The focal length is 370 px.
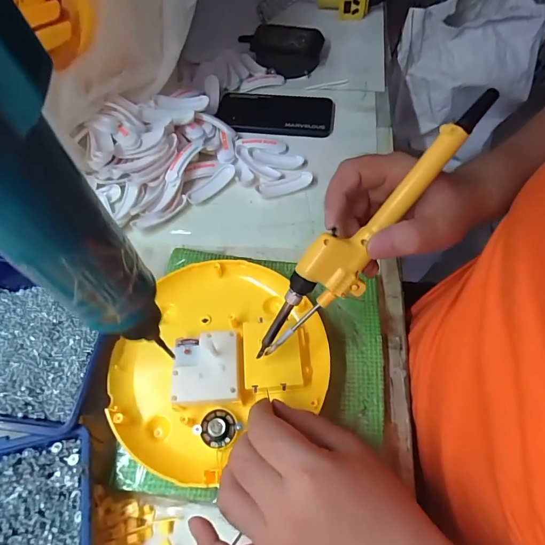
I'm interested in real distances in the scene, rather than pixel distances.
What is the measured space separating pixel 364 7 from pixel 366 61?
0.441 feet

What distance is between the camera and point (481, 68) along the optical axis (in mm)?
686

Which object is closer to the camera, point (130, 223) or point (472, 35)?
point (130, 223)

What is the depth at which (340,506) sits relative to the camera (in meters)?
0.20

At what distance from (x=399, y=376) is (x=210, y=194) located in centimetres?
29.2

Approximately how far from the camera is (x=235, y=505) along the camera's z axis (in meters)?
0.22

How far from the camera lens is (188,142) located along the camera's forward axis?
1.545 feet

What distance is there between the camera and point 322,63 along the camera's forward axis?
0.57 m

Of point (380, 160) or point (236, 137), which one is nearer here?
point (380, 160)

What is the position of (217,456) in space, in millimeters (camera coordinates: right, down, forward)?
(-43, 143, 286)

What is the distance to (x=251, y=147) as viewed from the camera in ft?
1.56

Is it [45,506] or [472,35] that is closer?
[45,506]

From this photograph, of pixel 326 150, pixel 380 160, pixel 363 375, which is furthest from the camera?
pixel 326 150

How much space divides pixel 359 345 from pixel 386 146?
1.002 feet

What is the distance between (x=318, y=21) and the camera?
625 mm

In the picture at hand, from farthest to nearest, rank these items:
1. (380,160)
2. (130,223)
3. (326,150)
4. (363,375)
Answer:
1. (326,150)
2. (130,223)
3. (363,375)
4. (380,160)

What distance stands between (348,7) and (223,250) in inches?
20.68

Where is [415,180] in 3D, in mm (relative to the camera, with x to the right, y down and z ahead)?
(97, -63, 250)

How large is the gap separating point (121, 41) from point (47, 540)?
540mm

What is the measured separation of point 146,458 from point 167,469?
0.060 feet

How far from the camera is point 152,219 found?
42.2 cm

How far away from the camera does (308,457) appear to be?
0.705ft

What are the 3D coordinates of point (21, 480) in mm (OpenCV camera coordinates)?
(-183, 152, 269)
